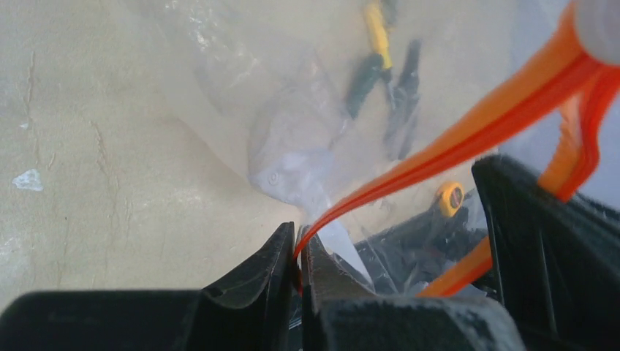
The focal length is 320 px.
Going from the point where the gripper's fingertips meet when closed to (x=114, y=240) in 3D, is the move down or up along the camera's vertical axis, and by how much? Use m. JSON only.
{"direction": "down", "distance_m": 0.033}

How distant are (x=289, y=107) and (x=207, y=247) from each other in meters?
0.179

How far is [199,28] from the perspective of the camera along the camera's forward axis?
0.287m

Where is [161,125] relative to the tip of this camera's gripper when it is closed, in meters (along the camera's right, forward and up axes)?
(-0.132, 0.138, 0.071)

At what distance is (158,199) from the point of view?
0.977ft

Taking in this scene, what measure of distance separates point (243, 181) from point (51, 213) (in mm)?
166

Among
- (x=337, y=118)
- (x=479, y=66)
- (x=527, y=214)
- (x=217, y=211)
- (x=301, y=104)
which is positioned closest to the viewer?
(x=527, y=214)

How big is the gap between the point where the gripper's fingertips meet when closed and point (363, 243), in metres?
0.357

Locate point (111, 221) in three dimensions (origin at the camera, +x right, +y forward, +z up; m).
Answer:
(-0.180, 0.279, -0.040)

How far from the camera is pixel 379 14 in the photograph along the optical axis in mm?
400

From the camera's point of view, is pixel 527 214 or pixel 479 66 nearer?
pixel 527 214

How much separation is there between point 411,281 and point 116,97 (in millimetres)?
521

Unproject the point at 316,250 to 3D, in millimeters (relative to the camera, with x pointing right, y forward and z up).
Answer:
(1, 106, -25)

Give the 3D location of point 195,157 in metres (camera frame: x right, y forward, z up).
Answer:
(-0.117, 0.310, 0.019)

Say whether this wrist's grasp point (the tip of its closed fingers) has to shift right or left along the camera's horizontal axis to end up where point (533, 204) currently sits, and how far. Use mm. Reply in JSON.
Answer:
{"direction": "right", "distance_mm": 99}

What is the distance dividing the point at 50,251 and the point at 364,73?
38.0 centimetres

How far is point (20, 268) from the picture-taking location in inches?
9.77

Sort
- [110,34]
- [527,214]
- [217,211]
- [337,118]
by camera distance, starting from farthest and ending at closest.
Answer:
[337,118] → [217,211] → [110,34] → [527,214]

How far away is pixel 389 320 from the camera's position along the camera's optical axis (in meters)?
0.031

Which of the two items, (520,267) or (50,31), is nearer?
(520,267)

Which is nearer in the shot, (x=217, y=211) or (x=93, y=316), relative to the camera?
(x=93, y=316)

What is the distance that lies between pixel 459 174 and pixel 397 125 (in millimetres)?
227

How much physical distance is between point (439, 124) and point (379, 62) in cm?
18.2

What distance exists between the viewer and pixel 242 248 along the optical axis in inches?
14.31

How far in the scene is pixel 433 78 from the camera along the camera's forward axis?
0.503 metres

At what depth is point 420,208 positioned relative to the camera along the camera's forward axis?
21.98 inches

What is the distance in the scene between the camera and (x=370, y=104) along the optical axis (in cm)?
43.3
